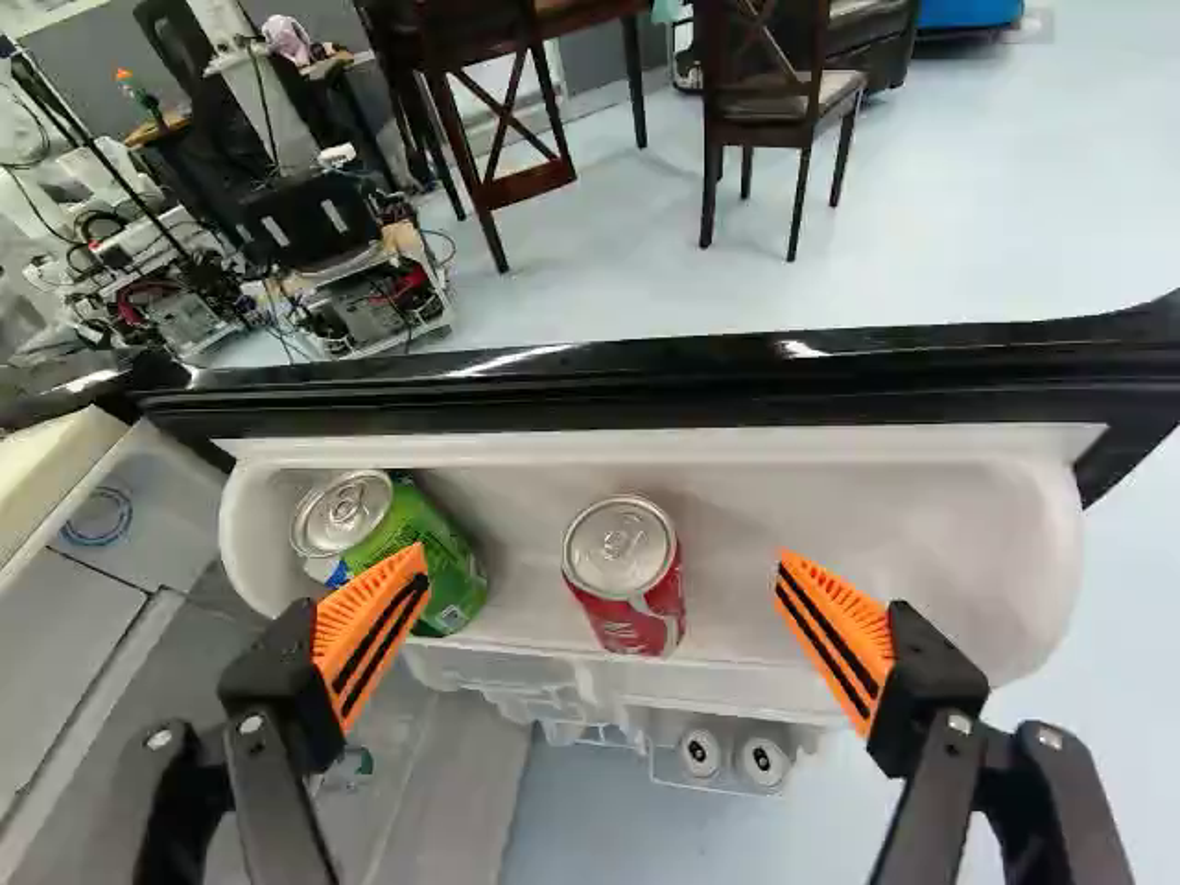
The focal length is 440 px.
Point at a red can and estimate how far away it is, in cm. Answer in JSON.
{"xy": [620, 548], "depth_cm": 20.1}
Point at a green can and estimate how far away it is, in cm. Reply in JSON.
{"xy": [358, 517], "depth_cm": 21.8}
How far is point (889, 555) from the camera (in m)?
0.232
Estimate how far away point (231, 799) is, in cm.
10.4
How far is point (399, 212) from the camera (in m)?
1.514
